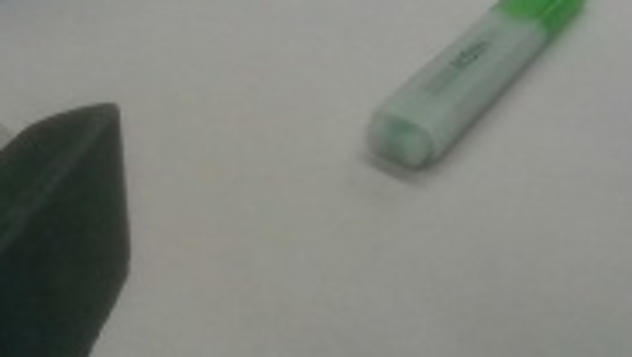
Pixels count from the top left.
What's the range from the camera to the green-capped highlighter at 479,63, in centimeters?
The green-capped highlighter at 479,63 sits about 24.7 cm away.
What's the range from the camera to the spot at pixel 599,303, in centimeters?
The spot at pixel 599,303 sits about 19.4 cm away.
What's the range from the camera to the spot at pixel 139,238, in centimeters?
The spot at pixel 139,238 sits about 22.3 cm away.
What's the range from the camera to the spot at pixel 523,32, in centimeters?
The spot at pixel 523,32 sits about 26.0 cm away.
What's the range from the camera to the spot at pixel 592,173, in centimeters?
The spot at pixel 592,173 sits about 22.7 cm away.
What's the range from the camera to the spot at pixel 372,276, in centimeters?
The spot at pixel 372,276 sits about 20.7 cm away.
